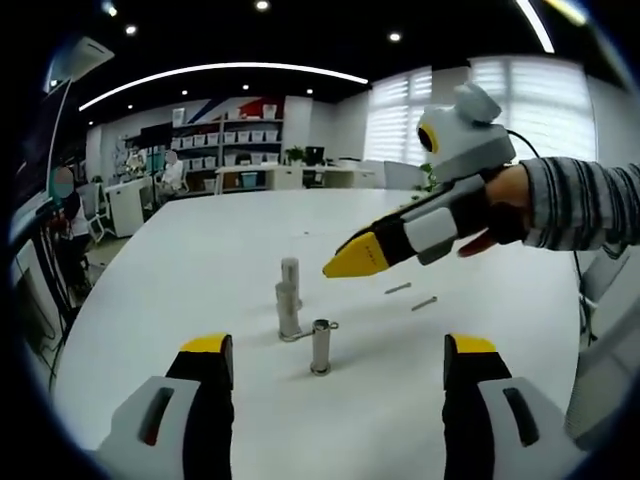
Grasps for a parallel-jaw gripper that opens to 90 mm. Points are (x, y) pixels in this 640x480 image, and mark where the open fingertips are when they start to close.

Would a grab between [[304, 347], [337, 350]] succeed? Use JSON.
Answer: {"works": true}

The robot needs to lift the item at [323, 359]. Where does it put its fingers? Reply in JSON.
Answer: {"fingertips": [[306, 370], [331, 330]]}

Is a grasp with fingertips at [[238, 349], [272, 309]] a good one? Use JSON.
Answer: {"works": false, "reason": "finger_hits_object"}

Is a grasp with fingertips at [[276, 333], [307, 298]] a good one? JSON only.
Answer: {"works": true}

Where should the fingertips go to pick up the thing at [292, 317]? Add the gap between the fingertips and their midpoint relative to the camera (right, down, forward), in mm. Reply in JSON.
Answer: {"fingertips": [[277, 332], [298, 295]], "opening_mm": 59, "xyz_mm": [-44, 67, 199]}

